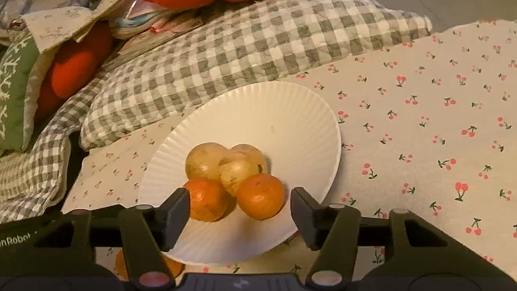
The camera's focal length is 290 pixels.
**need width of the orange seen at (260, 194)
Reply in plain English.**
Side to side, the width of the orange seen at (260, 194) is about 3.8 centimeters.

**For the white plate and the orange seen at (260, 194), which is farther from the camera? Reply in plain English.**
Out of the white plate and the orange seen at (260, 194), the one further from the camera is the white plate.

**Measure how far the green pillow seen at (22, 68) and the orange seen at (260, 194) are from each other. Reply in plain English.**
The green pillow seen at (22, 68) and the orange seen at (260, 194) sit about 58.4 centimeters from each other.

